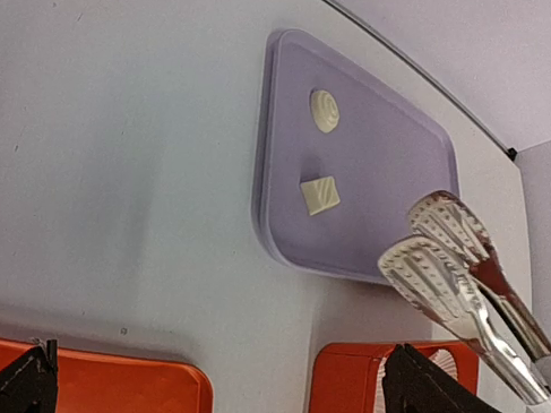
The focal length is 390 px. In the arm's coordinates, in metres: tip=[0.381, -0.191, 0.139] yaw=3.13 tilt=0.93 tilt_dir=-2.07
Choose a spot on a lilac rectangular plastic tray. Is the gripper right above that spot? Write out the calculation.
Lilac rectangular plastic tray: pixel (379, 172)
Spot straight below the gripper: (95, 336)
Offset right in the picture ≈ 0.259 m
Offset up in the picture ≈ 0.146 m
Picture right, in the arm's axes = (cos(yaw), sin(yaw)) = (cos(3.13), sin(3.13)) = (-1.000, 0.012)
Picture up, in the arm's axes = (-sin(yaw), cos(yaw)) = (-0.012, -1.000)
Move = offset right · picture right + offset up · picture up = 0.259 · (-1.000, 0.012) + 0.146 · (-0.012, -1.000) = (-0.261, -0.143) m
Goal = tip + move = (0.381, -0.191) + (-0.261, -0.143) = (0.120, -0.334) m
Distance to move = √((-0.261)² + (-0.143)²) = 0.298 m
Lined up (within 0.02 m)? 0.298 ≥ 0.02, so no
